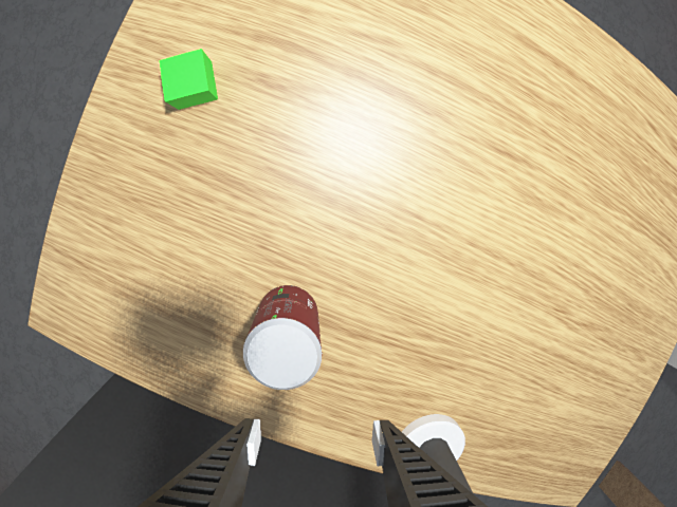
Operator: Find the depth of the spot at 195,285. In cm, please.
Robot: 43.0 centimetres
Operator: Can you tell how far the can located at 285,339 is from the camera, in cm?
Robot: 32.0 centimetres
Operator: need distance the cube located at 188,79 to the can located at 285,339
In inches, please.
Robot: 10.3 inches
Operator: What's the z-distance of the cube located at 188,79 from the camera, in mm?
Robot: 350 millimetres
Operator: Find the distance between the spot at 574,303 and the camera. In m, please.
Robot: 0.472 metres
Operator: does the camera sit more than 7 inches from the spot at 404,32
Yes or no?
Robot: yes
